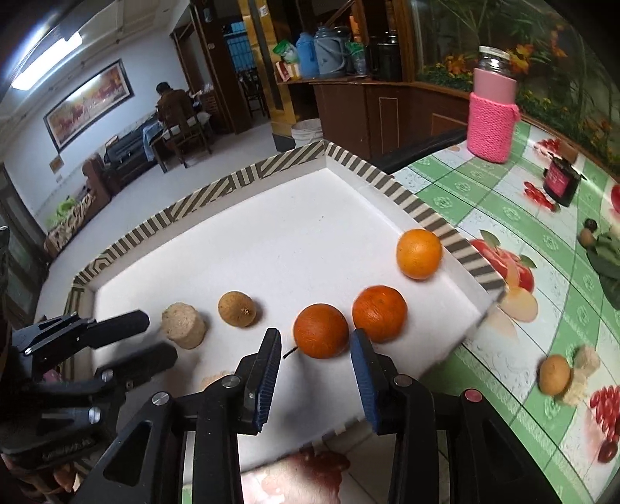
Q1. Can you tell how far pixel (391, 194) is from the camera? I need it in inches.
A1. 7.2 inches

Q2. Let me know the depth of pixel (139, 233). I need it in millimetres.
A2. 192 millimetres

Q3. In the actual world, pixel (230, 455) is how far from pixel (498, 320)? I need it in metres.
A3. 0.181 metres

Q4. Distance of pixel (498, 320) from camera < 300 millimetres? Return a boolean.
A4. true

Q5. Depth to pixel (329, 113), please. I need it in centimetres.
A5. 126.1 centimetres

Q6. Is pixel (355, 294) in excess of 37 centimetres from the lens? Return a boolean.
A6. false

